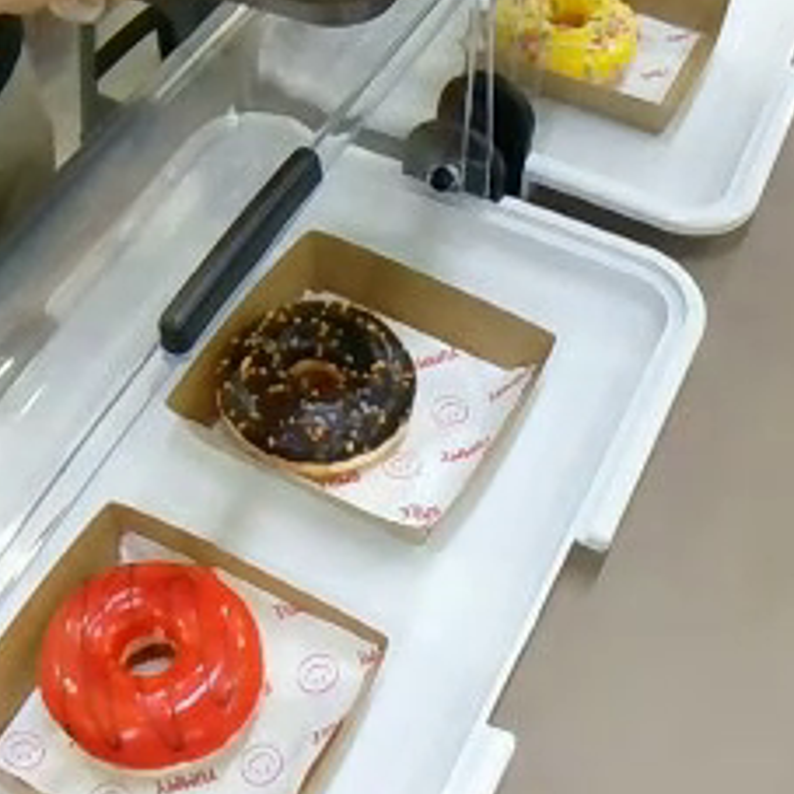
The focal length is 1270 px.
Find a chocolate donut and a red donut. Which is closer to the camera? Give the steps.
Chocolate donut: at (323, 386), depth ≈ 58.6 cm
Red donut: at (152, 659), depth ≈ 50.6 cm
Depths: 50.6 < 58.6
Closer to the camera: red donut
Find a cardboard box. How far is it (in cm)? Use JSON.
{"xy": [673, 1], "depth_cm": 79.9}
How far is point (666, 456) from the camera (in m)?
0.62
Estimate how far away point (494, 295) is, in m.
0.65
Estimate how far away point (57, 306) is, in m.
0.41
